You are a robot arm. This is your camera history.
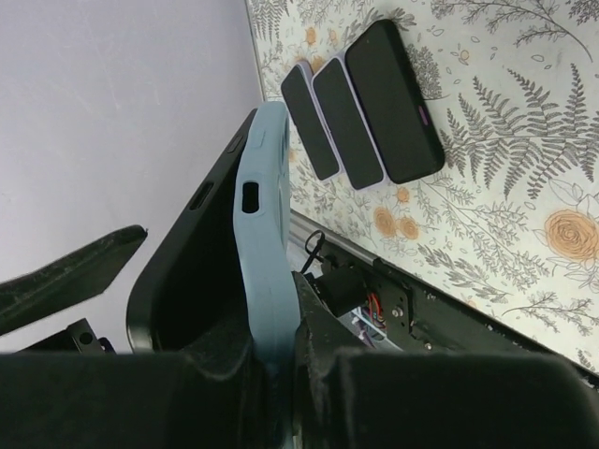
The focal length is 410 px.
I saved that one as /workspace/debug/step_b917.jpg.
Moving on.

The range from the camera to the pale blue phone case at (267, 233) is 0.114 metres.
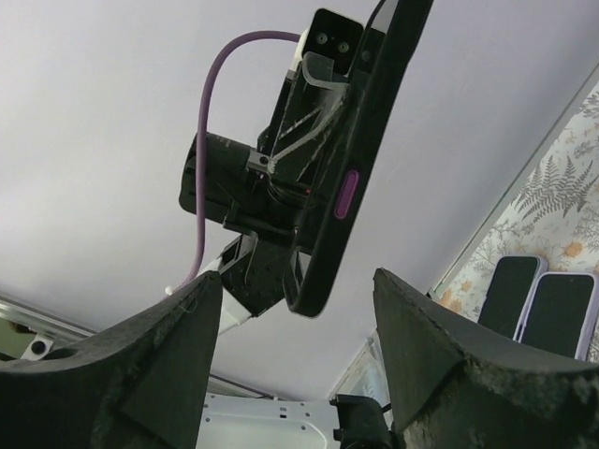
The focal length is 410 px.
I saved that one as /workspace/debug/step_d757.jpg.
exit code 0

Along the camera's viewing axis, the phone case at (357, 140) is 0.154 metres out.
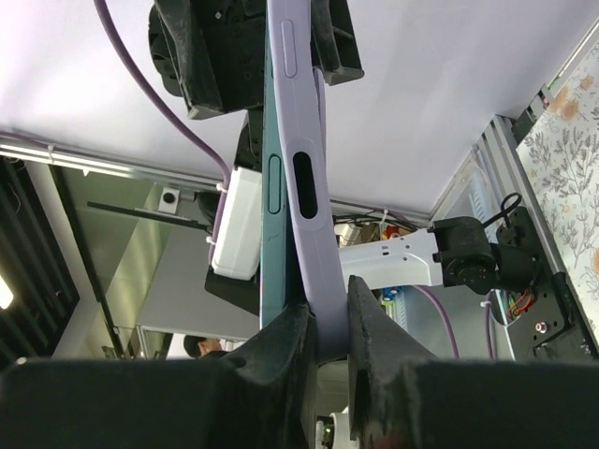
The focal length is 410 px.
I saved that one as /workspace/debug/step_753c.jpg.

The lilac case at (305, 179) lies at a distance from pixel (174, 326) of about 2.294 metres.
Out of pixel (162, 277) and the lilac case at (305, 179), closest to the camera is the lilac case at (305, 179).
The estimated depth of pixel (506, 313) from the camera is 0.567 metres.
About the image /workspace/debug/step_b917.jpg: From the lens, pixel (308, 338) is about 0.084 metres away.
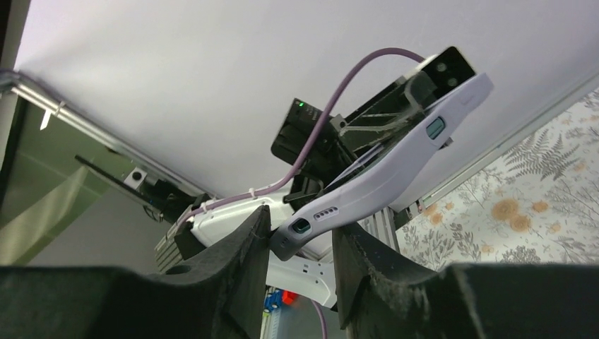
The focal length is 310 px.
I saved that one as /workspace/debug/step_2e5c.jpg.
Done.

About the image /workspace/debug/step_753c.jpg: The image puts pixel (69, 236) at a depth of 3.586 metres.
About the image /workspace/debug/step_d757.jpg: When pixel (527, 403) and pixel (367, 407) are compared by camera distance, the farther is pixel (367, 407).
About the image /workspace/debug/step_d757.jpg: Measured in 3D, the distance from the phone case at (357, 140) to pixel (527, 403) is 0.118 metres.
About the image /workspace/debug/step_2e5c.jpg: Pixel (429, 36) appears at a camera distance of 0.591 metres.
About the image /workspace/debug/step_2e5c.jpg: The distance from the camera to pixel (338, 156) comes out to 0.338 metres.
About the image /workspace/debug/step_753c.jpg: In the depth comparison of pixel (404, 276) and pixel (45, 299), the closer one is pixel (404, 276).
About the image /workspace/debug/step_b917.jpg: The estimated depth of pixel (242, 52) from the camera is 0.703 metres.
